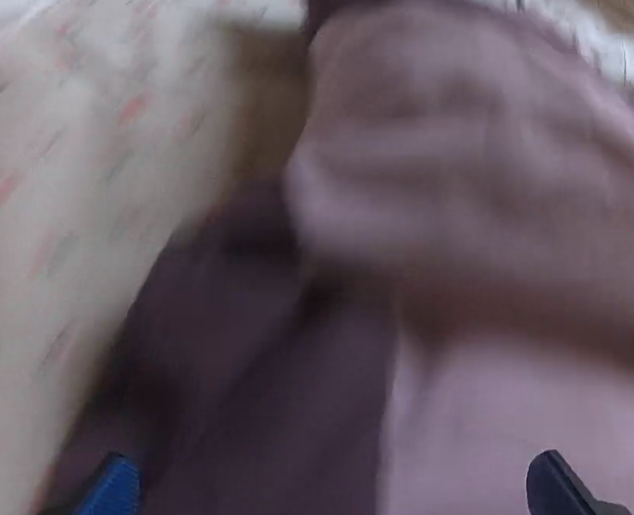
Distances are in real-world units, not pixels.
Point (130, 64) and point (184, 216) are 7.4 centimetres apart.
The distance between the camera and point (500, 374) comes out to 14.2 centimetres.
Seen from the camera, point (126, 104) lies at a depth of 15.9 centimetres.
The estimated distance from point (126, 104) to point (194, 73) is 4.1 centimetres.
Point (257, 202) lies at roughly 14.0 centimetres from the camera.
